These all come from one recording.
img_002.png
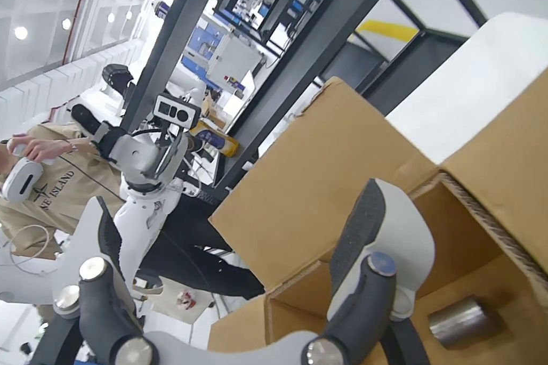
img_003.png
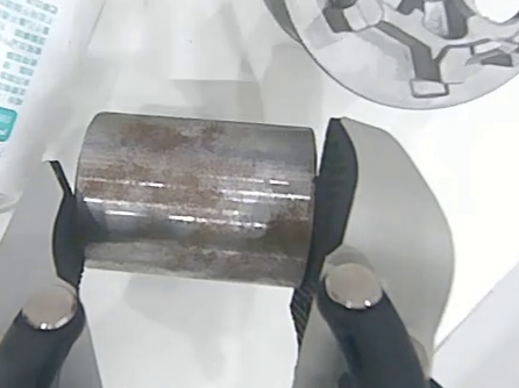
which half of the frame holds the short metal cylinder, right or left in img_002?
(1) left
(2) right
2
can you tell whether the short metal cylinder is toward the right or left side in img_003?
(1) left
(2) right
1
